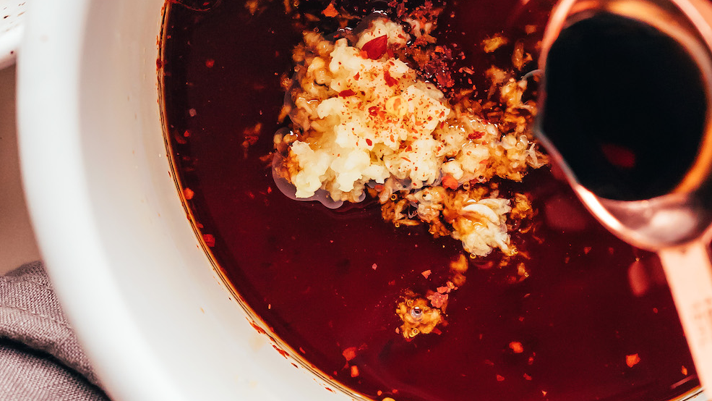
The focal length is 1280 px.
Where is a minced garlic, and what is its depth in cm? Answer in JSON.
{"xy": [402, 139], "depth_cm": 26.6}
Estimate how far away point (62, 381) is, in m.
0.286
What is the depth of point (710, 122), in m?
0.250
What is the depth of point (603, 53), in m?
0.254
